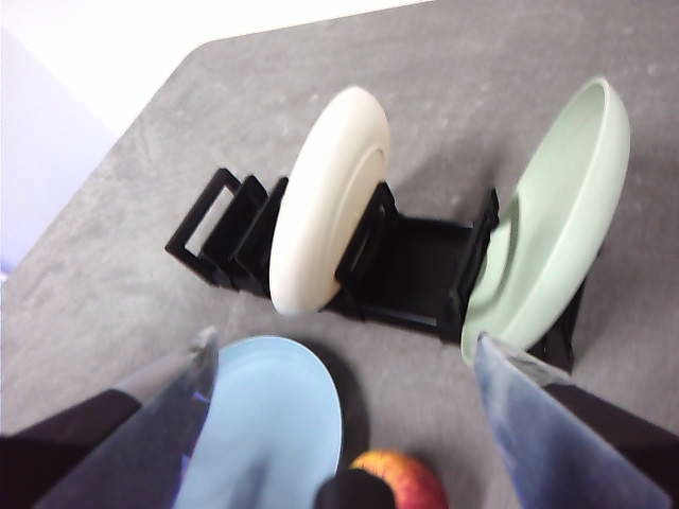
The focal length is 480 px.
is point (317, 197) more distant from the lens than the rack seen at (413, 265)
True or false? false
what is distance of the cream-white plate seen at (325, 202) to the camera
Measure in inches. Its depth is about 12.6 in.
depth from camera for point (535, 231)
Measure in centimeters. I'd say 37.9 cm.
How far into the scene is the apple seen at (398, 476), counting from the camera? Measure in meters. That's 0.299 m.
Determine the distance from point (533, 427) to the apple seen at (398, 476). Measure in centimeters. 22.4 cm or so.
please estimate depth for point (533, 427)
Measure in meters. 0.101 m or so.
